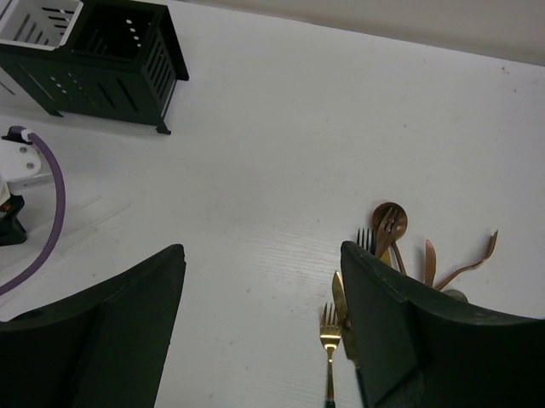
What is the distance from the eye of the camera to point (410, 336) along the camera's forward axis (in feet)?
0.23

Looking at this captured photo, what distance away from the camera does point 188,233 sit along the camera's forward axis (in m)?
0.44

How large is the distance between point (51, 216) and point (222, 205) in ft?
0.75

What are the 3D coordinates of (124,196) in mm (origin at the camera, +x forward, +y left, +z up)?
(458, 204, 13)

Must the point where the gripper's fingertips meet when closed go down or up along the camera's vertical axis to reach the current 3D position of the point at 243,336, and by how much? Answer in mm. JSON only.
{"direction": "down", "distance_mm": 136}

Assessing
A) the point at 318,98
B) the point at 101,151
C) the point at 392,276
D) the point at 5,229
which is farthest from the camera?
the point at 318,98

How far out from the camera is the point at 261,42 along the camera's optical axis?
1.823 ft

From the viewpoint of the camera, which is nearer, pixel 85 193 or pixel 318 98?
pixel 85 193

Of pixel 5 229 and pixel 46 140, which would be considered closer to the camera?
pixel 5 229

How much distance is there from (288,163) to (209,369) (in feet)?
0.93

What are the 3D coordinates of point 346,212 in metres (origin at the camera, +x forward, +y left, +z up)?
(0.458, -0.098, -0.008)

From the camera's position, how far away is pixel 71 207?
1.478 ft

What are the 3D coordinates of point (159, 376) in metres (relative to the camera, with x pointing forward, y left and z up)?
(0.116, 0.040, -0.059)

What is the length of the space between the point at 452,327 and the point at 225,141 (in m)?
0.46

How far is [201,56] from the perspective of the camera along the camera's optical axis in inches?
21.37

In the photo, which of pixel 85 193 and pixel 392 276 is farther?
pixel 85 193

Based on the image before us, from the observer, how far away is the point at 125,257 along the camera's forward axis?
43.0cm

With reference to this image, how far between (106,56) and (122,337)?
1.248 ft

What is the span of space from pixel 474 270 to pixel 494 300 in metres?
0.04

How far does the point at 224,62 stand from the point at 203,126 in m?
0.12

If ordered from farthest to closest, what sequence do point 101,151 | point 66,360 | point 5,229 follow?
point 101,151, point 5,229, point 66,360

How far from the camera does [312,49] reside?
553 millimetres

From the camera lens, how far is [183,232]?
44.3cm

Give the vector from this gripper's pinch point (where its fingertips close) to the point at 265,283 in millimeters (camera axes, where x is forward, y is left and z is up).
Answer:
(273, 6, -78)

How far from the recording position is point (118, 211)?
45.0 centimetres

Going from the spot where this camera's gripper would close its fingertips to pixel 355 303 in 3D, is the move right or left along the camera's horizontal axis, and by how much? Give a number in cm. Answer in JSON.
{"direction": "right", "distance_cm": 3.4}

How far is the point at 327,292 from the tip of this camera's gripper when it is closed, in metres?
0.29
